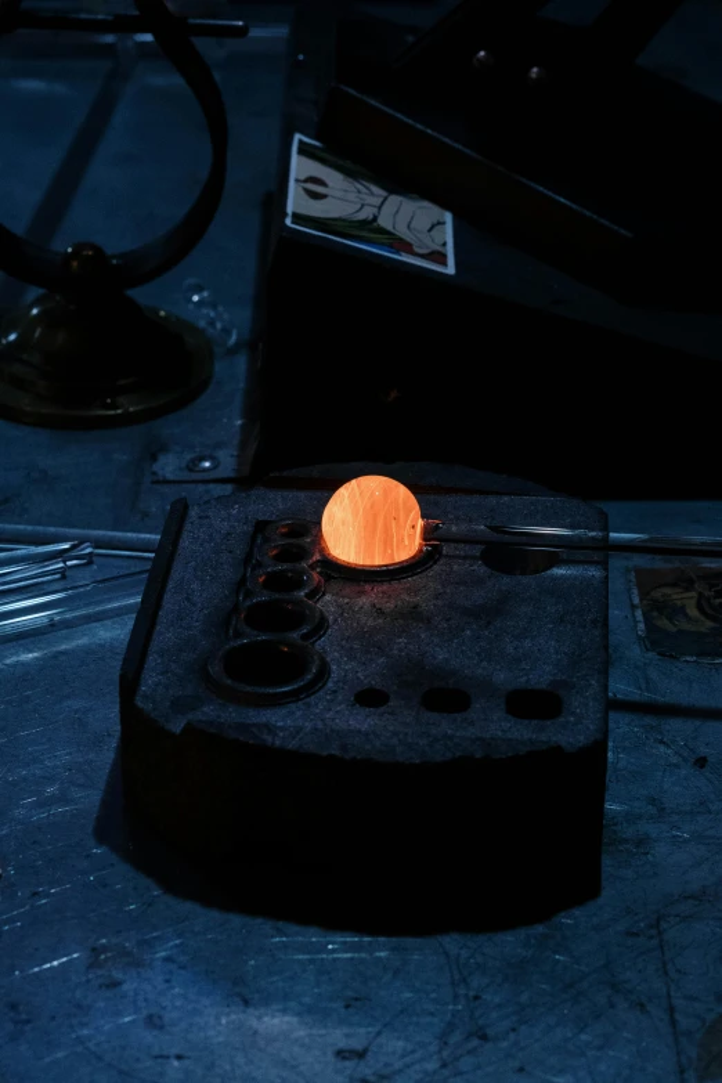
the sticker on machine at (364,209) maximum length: 8.1 cm.
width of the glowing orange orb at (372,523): 3.4 cm.
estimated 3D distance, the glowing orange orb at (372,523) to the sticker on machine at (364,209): 25.4 cm.
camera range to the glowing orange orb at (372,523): 67.4 cm.
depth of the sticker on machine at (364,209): 88.5 cm.
